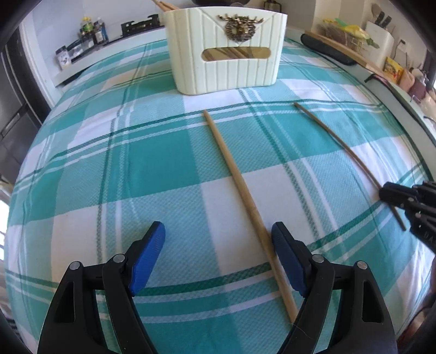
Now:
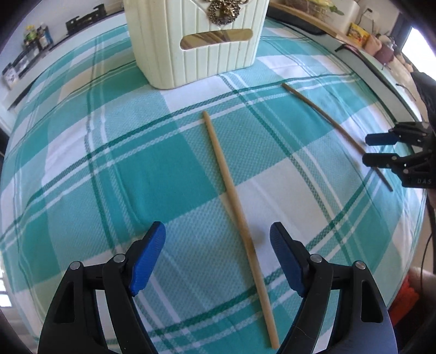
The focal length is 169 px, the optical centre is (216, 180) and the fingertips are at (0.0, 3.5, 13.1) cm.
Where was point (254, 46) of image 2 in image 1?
[273, 66]
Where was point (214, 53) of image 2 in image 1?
[233, 67]
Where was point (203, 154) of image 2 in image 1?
[199, 147]
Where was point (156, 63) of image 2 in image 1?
[182, 71]
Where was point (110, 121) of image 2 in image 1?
[136, 111]
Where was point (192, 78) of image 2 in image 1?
[212, 88]
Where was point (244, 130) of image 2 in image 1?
[245, 134]
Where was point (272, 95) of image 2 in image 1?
[282, 110]
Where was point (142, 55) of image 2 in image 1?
[173, 63]
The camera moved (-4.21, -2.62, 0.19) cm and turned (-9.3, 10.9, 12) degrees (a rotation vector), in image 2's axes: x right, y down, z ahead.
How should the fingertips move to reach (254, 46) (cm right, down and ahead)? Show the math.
In image 1: (273, 66)
Lens distortion: large, but it mostly cancels out here
With the camera's turn undone = (273, 66) rotated by (9.3, -10.9, -12) degrees = (214, 18)
Shift in x = 214 - 254 = -40 px
Pixels from centre = 214 - 216 = -2 px
Depth = (focal length · move right - pixels from centre · move ahead) / shift = (169 · (-4.21) - (-2) · 0.19) / (-40) = (-711.49 - (-0.38)) / (-40) = -711.11 / (-40) = 17.8 cm
Right of the camera ≈ 5.3 cm
Down from the camera ≈ -18.9 cm
From the fingertips = (right, down, depth) - fingertips = (5.3, -18.9, 17.8) - (0.0, 3.5, 13.1) = (5.3, -22.4, 4.7) cm
Between the fingers? no
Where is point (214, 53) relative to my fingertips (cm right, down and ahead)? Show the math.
In image 1: (233, 67)
Lens distortion: large, but it mostly cancels out here
With the camera's turn undone = (233, 67) rotated by (9.3, -10.9, -12) degrees = (170, 23)
Shift in x = 170 - 214 = -44 px
Pixels from centre = 170 - 216 = -46 px
Depth = (focal length · move right - pixels from centre · move ahead) / shift = (169 · (-4.21) - (-46) · 0.19) / (-44) = (-711.49 - (-8.74)) / (-44) = -702.75 / (-44) = 16.0 cm
Right of the camera ≈ -0.3 cm
Down from the camera ≈ -15.2 cm
From the fingertips = (right, down, depth) - fingertips = (-0.3, -15.2, 16.0) - (0.0, 3.5, 13.1) = (-0.3, -18.7, 2.9) cm
Between the fingers? no
